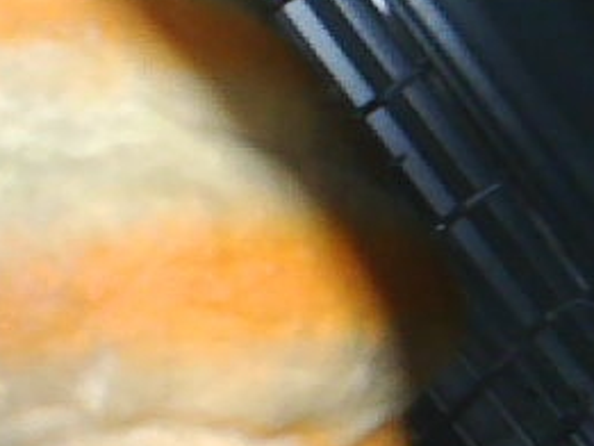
> So how far away from us is the spot at (435,30) in this picture (mm)? Just the number.
247
> So how far away from us is the spot at (121,290) in this picture (mm)? Just the number.
91
> So how far away from us is the spot at (246,317) in this picture (mm)? Just the number.
95
> So how far away from us is the spot at (590,296) in this picture (mm)? Just the number.
246
> So how far away from us is the spot at (60,128) in this picture (mm)? Just the number.
97
> So how far away from us is the spot at (215,351) in this picture (mm)? Just the number.
94
> How far is the spot at (174,246) from me, looking through this camera (mm)? Just the number.
93
